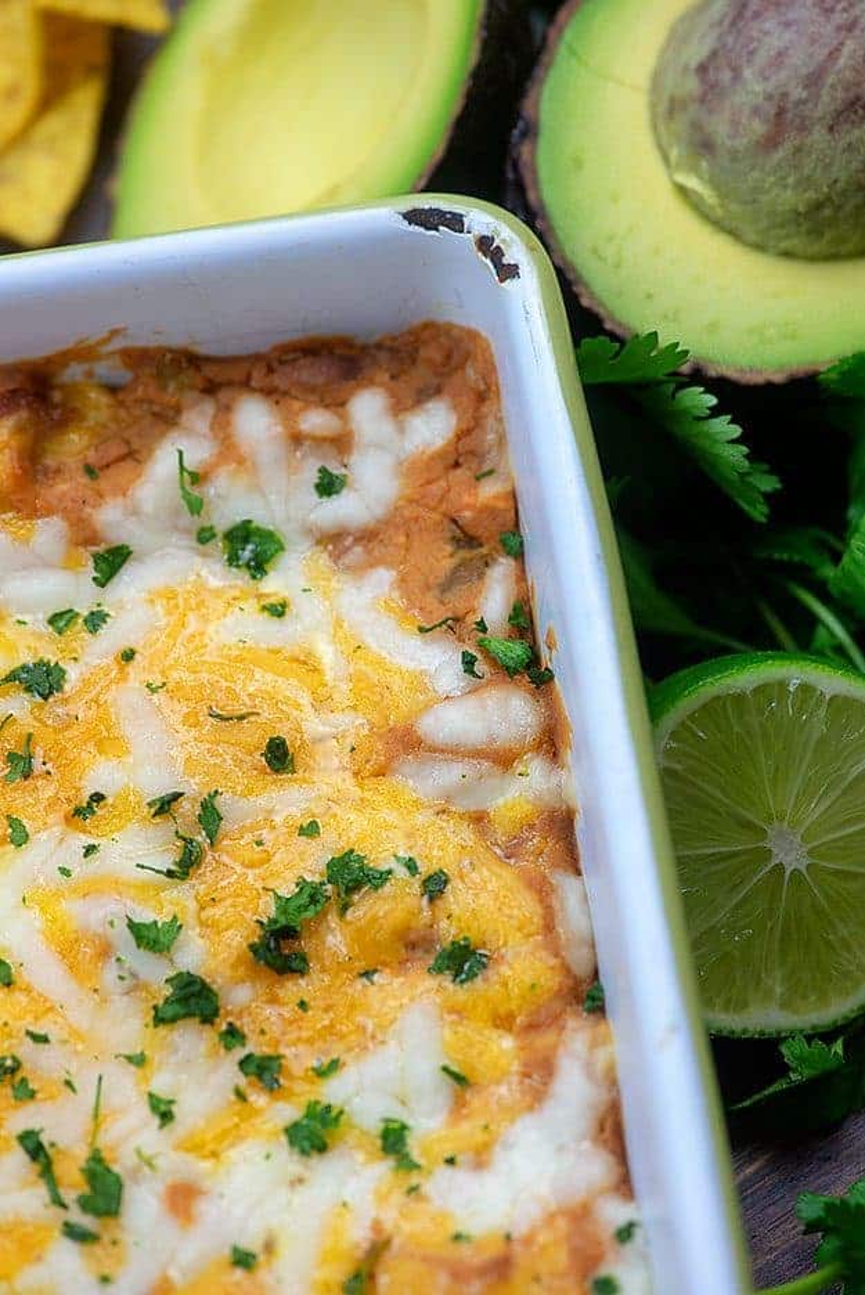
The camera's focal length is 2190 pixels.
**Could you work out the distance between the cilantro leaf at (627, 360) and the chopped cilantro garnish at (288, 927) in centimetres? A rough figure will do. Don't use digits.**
ten centimetres

